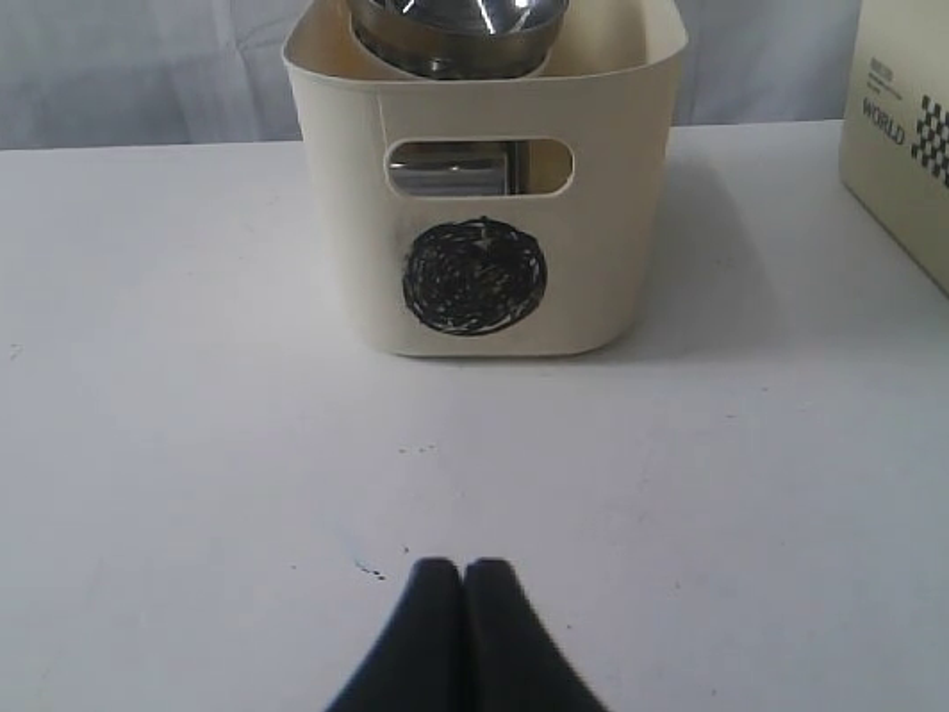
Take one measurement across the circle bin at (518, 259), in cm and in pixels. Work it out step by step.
True size ≈ 15.8 cm
Opposite edges: (311, 178), (660, 178)
Size in the image = 660 - 311 = 349 px
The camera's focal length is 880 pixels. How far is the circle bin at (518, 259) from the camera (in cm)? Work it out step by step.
Distance from the camera = focal length · true size / size in the image = 880 · 15.8 / 349 = 39.8 cm
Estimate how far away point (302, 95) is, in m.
0.370
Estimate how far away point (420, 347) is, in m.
0.439
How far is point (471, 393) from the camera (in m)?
0.421
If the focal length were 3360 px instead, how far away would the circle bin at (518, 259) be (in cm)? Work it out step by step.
Distance from the camera = focal length · true size / size in the image = 3360 · 15.8 / 349 = 152.1 cm
